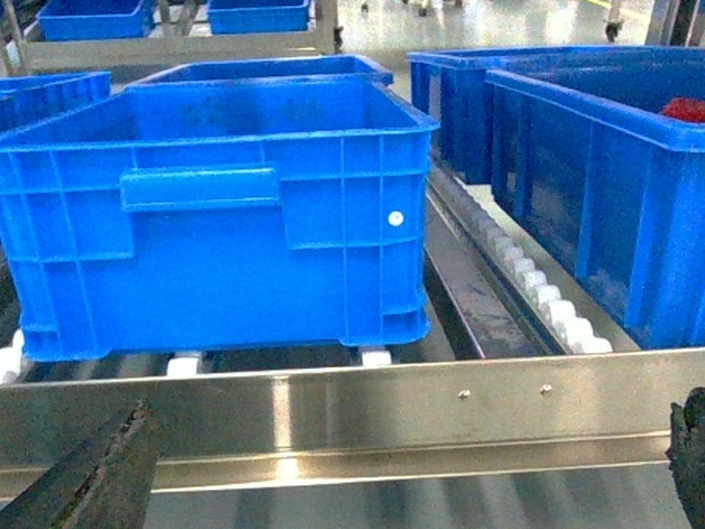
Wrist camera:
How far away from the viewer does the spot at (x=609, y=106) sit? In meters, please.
Approximately 0.468 m.
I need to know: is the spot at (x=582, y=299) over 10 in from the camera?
yes
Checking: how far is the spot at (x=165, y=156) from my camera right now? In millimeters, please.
Depth: 397 mm.
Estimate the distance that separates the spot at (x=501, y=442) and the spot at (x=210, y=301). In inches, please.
The distance is about 9.0 in.
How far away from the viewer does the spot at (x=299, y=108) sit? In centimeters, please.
The spot at (x=299, y=108) sits about 82.2 cm away.
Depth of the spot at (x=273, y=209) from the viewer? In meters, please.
0.424 m, roughly.
